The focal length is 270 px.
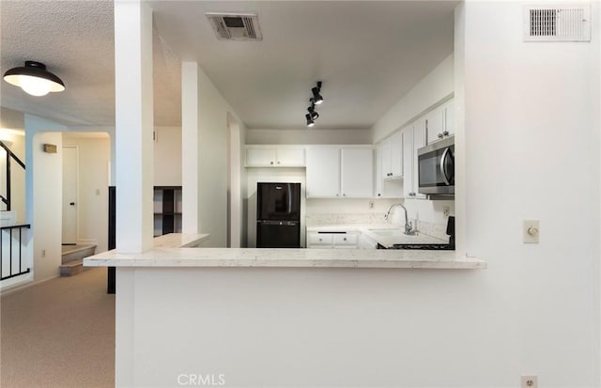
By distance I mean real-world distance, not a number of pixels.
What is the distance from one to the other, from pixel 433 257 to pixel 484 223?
1.13 feet

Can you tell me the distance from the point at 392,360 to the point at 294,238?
272 cm

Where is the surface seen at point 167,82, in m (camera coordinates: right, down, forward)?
(-1.35, -1.13, 2.74)

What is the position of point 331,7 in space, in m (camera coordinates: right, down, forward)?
(0.17, -1.05, 1.52)

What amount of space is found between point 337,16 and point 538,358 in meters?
2.19

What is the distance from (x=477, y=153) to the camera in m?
1.45

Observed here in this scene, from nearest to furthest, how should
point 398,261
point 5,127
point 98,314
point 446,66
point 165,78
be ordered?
point 398,261
point 446,66
point 165,78
point 98,314
point 5,127

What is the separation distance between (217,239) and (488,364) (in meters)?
2.27

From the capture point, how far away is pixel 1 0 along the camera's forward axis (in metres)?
1.57

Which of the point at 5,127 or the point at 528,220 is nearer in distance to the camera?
the point at 528,220

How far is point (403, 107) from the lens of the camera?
120 inches

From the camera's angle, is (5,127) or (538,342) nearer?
(538,342)

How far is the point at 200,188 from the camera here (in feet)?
7.45

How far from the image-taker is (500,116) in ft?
4.75

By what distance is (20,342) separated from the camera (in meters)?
2.51

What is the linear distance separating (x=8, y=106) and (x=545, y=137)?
5804mm

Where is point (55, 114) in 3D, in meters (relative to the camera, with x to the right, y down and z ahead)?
(-3.59, -1.17, 3.96)

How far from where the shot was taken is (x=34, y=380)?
2016mm

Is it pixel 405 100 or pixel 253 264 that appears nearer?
pixel 253 264

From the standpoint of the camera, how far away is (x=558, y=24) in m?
1.44

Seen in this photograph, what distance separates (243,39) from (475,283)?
80.9 inches

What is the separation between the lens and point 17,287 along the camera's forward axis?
386cm

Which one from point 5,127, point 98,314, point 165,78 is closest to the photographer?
point 165,78
